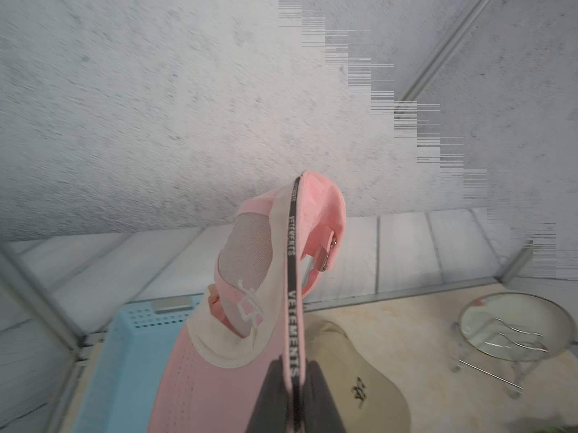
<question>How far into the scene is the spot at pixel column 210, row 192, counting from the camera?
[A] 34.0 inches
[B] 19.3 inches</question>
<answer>B</answer>
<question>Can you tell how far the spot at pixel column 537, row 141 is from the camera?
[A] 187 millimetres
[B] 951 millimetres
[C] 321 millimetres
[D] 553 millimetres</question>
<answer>D</answer>
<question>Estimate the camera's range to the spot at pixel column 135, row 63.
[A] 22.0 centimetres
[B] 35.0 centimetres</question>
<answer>B</answer>
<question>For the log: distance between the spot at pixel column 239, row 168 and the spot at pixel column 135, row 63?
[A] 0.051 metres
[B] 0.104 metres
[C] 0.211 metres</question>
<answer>C</answer>
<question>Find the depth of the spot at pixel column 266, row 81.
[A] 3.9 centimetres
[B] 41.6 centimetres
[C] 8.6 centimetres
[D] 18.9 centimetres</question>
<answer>B</answer>
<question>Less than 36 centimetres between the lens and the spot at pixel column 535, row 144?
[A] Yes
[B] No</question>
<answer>B</answer>
